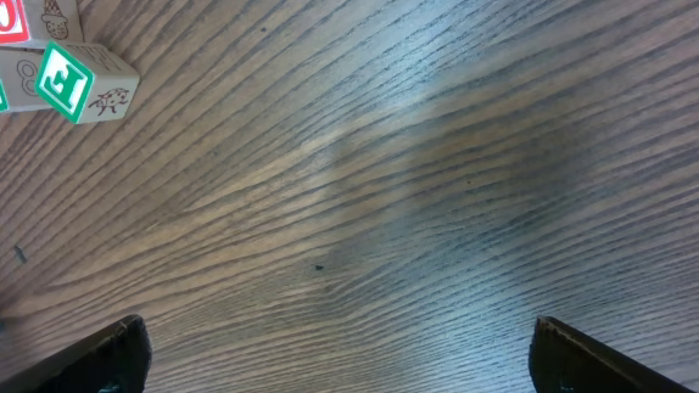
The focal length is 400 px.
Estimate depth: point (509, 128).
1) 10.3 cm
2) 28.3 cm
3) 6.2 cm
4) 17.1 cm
4

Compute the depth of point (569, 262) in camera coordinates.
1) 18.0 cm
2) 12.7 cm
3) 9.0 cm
1

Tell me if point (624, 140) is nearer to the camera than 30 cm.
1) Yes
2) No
1

